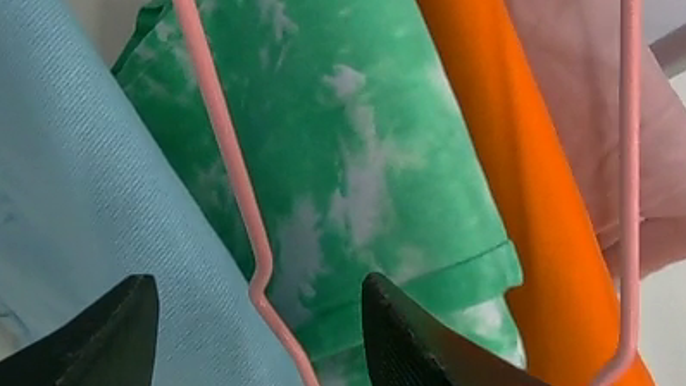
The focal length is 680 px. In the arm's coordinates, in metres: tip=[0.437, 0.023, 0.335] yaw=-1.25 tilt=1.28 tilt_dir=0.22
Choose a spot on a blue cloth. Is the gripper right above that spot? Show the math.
Blue cloth: at (56, 199)
Spot straight below the gripper: (179, 347)
Offset right in the picture ≈ -0.043 m
Offset up in the picture ≈ 0.049 m
Picture right, in the arm's axes = (cos(yaw), sin(yaw)) = (cos(-1.25), sin(-1.25)) = (0.315, -0.949)
Picture up, in the arm's axes = (-sin(yaw), cos(yaw)) = (0.949, 0.315)
Move = offset right × picture right + offset up × picture up = -0.043 × (0.315, -0.949) + 0.049 × (0.949, 0.315) = (0.033, 0.056) m
Target = tip + move = (0.437, 0.023) + (0.033, 0.056) = (0.470, 0.079) m
Distance to move = √(0.033² + 0.056²) = 0.065 m
Lined up (within 0.02 m)? 0.065 ≥ 0.02, so no
